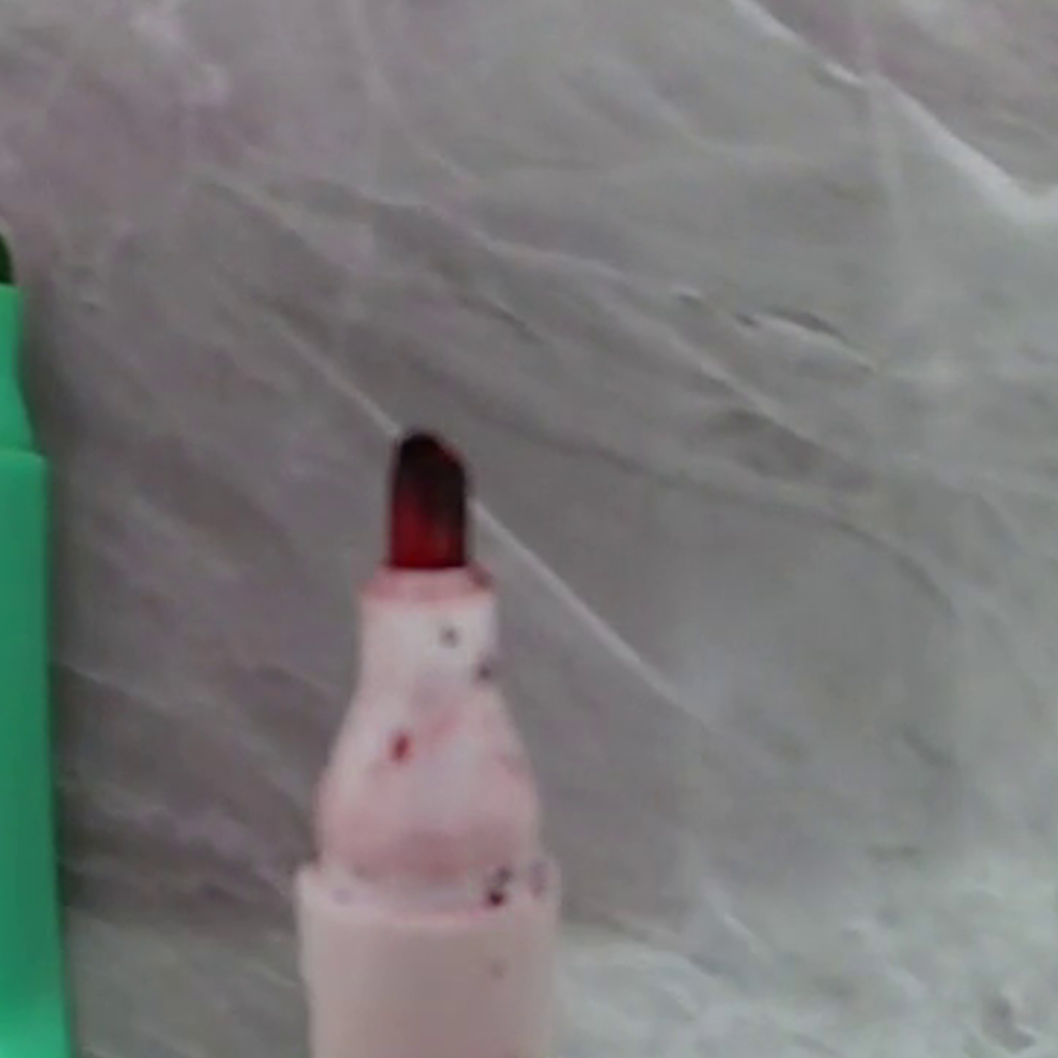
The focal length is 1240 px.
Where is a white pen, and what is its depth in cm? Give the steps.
Pixel: (431, 884)
Opposite edges: (299, 904), (556, 904)
Span in the image = 556 - 299 = 257 px
Real span ~ 1.4 cm
Distance = focal length * real span / span in the image = 1240 * 1.4 / 257 = 6.8 cm
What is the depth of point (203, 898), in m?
0.14
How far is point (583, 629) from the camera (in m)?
0.14
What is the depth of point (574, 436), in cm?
14.0
